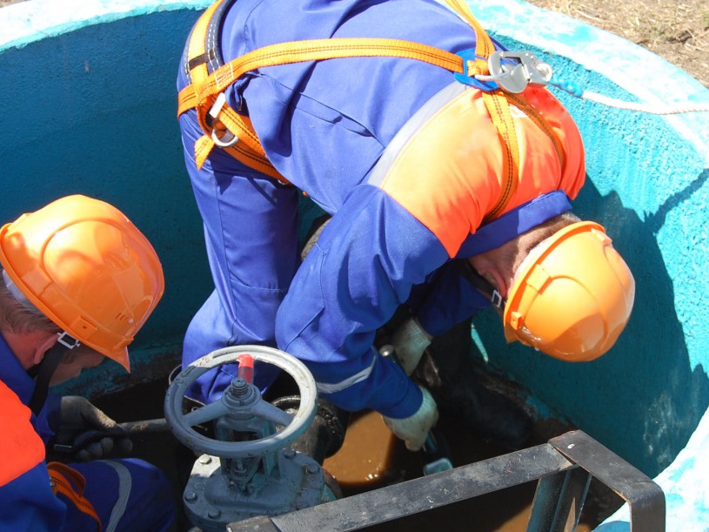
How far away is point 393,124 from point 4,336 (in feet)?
3.11

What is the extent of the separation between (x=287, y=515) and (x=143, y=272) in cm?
91

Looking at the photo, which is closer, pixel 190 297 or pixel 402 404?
pixel 402 404

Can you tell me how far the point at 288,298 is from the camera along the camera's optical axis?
7.03ft

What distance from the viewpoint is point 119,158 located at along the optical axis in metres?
3.13

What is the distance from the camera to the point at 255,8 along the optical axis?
2242mm

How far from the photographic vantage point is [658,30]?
11.0ft

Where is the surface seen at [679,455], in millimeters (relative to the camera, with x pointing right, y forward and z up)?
(654, 1780, -381)

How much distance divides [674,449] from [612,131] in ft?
3.15

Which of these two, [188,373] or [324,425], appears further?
[324,425]

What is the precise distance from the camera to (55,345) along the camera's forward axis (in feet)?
6.45

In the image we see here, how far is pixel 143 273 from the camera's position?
2.03 metres

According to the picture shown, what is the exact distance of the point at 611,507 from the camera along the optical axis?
3040 mm

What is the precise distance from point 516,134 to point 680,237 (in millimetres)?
816

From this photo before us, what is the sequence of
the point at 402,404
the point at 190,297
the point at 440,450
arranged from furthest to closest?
the point at 190,297 > the point at 440,450 > the point at 402,404

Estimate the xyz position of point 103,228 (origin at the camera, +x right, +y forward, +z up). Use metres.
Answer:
(-0.56, 1.98, 0.08)

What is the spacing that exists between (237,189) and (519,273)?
840mm

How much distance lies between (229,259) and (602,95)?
118cm

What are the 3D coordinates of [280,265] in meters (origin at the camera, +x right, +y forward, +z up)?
(-0.21, 2.55, 0.00)

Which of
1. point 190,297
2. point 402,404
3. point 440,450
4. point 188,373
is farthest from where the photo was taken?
point 190,297

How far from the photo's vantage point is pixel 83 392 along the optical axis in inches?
137

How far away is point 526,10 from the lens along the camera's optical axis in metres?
2.88
